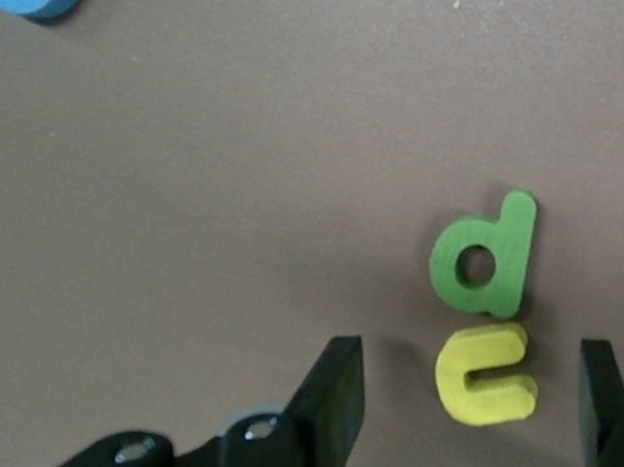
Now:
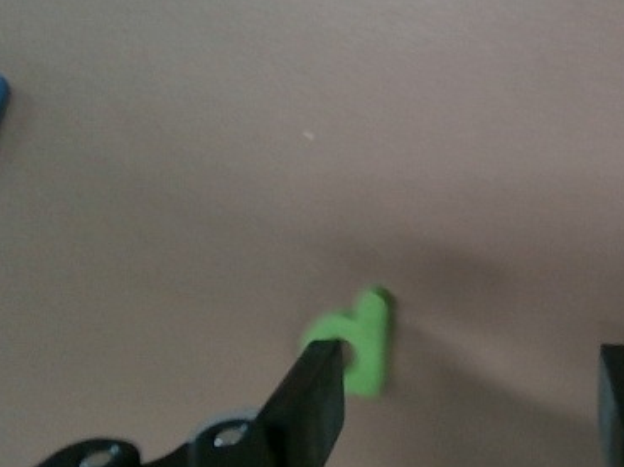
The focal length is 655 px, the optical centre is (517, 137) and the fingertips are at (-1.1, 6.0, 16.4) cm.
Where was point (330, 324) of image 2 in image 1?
[470, 230]
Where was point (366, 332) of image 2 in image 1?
[510, 239]
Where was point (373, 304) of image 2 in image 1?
[520, 206]
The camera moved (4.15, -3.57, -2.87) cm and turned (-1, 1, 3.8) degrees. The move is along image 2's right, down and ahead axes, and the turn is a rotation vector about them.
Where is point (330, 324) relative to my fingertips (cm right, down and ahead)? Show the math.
Match in image 1: (470, 230)
Lens distortion: small
Without the rotation = (470, 230) rotated by (1, -1, -3.8) degrees = (465, 222)
Parallax in x = 465 - 330 = 135 px
Pixels from centre = 465 - 517 = -52 px
Depth = (focal length * move right - pixels from centre * move ahead) / parallax = (655 * 4.15 - (-52) * (-2.87)) / 135 = (2718.25 - 149.24) / 135 = 2569.01 / 135 = 19.0 cm
Right of the camera = (x - centre x) * depth / focal length = (330 - 517) * 19.0 / 655 = -5.4 cm
Down from the camera = (y - centre y) * depth / focal length = (324 - 137) * 19.0 / 655 = 5.4 cm
Offset = (right, down, depth) - fingertips = (-5.4, 5.4, 19.0) - (-1.1, 6.0, 16.4) = (-4.3, -0.6, 2.6) cm
If I closed now, would that point be between the fingertips? no
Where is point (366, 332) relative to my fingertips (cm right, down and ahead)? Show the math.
Match in image 1: (510, 239)
Lens distortion: small
Without the rotation = (510, 239) rotated by (1, -1, -3.8) degrees = (505, 228)
Parallax in x = 505 - 366 = 139 px
Pixels from centre = 505 - 517 = -12 px
Depth = (focal length * move right - pixels from centre * move ahead) / parallax = (655 * 4.15 - (-12) * (-2.87)) / 139 = (2718.25 - 34.44) / 139 = 2683.81 / 139 = 19.3 cm
Right of the camera = (x - centre x) * depth / focal length = (366 - 517) * 19.3 / 655 = -4.4 cm
Down from the camera = (y - centre y) * depth / focal length = (332 - 137) * 19.3 / 655 = 5.7 cm
Offset = (right, down, depth) - fingertips = (-4.4, 5.7, 19.3) - (-1.1, 6.0, 16.4) = (-3.3, -0.3, 2.9) cm
If I closed now, would that point be between the fingertips? no
